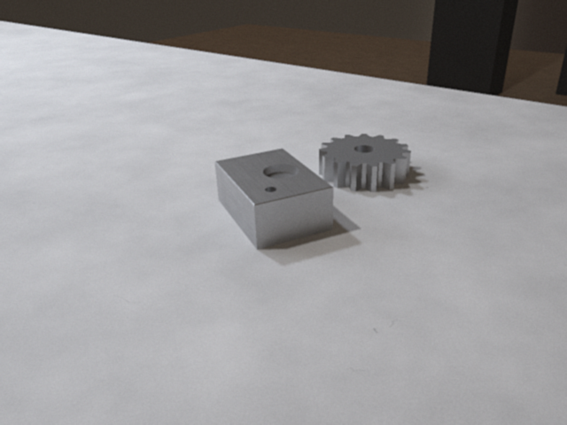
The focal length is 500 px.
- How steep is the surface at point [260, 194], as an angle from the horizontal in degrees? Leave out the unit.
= 0
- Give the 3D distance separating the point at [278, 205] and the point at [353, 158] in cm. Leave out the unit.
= 8.6
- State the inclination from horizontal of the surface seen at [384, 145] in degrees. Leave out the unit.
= 0
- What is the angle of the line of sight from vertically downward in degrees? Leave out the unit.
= 62
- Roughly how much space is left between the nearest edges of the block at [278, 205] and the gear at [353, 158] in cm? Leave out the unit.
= 2.6
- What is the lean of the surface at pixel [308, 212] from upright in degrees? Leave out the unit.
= 0
